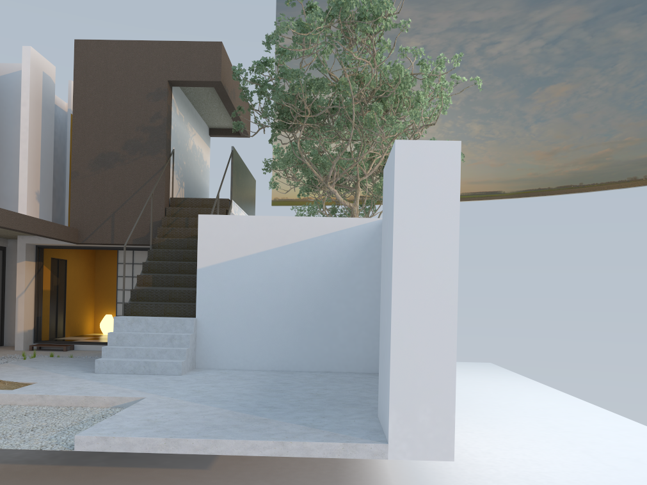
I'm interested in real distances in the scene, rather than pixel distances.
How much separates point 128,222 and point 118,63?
2.95 metres

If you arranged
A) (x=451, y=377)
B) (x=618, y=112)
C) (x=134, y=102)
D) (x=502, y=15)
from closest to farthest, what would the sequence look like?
(x=451, y=377) → (x=134, y=102) → (x=618, y=112) → (x=502, y=15)

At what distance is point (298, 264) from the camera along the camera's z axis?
821cm

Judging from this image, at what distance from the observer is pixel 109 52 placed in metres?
10.8

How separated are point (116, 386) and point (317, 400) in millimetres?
2359

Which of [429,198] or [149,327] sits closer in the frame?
[429,198]

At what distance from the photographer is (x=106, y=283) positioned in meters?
13.9

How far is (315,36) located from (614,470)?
7.42 metres

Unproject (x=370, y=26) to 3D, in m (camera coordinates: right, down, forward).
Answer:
(0.63, -2.90, 7.94)

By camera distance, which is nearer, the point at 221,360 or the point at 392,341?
the point at 392,341

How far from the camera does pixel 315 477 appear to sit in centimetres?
552

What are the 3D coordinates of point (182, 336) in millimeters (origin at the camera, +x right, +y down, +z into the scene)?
(-1970, 1313, 7781)

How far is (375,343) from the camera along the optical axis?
8.08 meters

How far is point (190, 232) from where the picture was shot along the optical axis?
32.7 feet

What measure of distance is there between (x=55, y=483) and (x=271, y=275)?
3949 mm

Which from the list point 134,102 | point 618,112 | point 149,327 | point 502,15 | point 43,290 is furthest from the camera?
point 502,15

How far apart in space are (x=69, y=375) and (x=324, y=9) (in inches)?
784

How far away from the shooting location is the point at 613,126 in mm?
18444

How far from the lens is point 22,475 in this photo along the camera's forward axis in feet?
17.7

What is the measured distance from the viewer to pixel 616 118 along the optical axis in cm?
1841

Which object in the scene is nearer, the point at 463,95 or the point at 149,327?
the point at 149,327

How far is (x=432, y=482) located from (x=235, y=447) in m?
2.39

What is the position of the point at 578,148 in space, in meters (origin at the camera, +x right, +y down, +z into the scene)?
(8.43, -3.08, 19.09)
